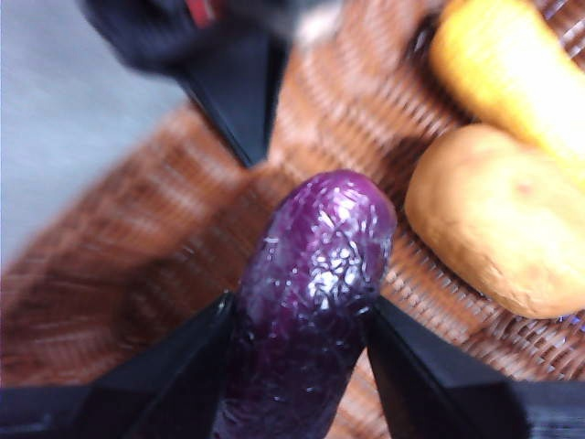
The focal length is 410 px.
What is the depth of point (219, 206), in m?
0.21
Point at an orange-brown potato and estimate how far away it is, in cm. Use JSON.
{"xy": [498, 225], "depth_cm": 15.7}
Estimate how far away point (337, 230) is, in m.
0.10
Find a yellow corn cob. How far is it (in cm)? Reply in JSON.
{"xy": [498, 65], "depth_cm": 18.5}
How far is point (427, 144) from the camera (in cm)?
21.1
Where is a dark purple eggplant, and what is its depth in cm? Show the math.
Position in the image: (314, 294)
Edge pixels: (238, 291), (364, 329)
Apparent span = √((364 - 238)² + (329 - 291)²) = 132 px
Actual span ≈ 3.6 cm
Depth = focal length · actual span / apparent span = 410 · 3.6 / 132 = 11.2 cm
